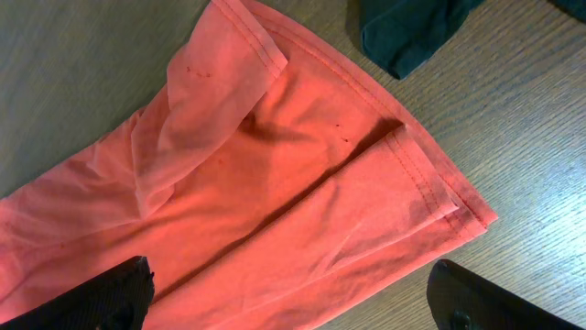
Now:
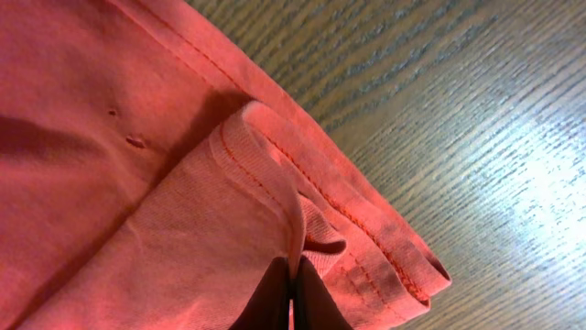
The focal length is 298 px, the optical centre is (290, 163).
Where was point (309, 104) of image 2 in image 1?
[427, 127]
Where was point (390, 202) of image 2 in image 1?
[466, 177]
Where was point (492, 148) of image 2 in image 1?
[521, 152]
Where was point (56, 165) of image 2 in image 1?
[296, 149]
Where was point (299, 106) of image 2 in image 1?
[423, 128]
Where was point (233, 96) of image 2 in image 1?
[392, 121]
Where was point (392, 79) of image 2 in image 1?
[469, 117]
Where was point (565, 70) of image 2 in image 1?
[556, 117]
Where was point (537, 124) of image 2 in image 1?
[544, 142]
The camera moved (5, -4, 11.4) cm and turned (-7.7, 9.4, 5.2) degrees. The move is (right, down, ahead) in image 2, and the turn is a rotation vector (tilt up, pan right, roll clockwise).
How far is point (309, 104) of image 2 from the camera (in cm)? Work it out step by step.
In image 1: (427, 127)
Lens distortion: small
Without the rotation = (427, 127) rotated by (7.7, -9.4, -5.2) degrees = (369, 79)
Parallax in x = 369 - 309 = 60 px
Pixels from centre = 369 - 290 = 79 px
Depth = (focal length × move right - pixels from centre × move ahead) / parallax = (298 × 5 - 79 × 11.4) / 60 = (1490 - 900.6) / 60 = 589.4 / 60 = 9.8 cm
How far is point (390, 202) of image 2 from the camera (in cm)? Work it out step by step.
In image 1: (466, 177)
Lens distortion: small
Without the rotation = (466, 177) rotated by (7.7, -9.4, -5.2) degrees = (405, 125)
Parallax in y = 125 - 202 = -77 px
Pixels from centre = 125 - 163 = -38 px
Depth = (focal length × move down - pixels from centre × move ahead) / parallax = (298 × (-4) - (-38) × 11.4) / (-77) = (-1192 - (-433.2)) / (-77) = -758.8 / (-77) = 9.9 cm
